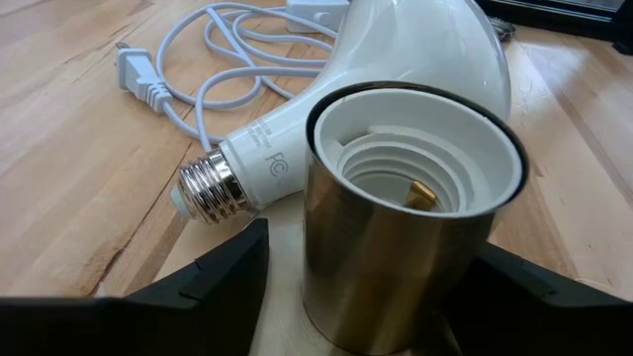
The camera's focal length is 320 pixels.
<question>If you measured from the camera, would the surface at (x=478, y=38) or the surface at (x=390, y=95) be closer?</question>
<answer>the surface at (x=390, y=95)</answer>
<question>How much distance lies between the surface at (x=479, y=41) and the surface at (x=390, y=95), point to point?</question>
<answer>about 57 mm</answer>
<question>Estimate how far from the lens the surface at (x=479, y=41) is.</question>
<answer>about 116 mm</answer>
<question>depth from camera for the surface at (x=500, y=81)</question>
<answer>about 119 mm</answer>
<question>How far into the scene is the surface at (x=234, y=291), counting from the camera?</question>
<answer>about 72 mm</answer>
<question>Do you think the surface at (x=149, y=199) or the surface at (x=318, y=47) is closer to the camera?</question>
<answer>the surface at (x=149, y=199)</answer>
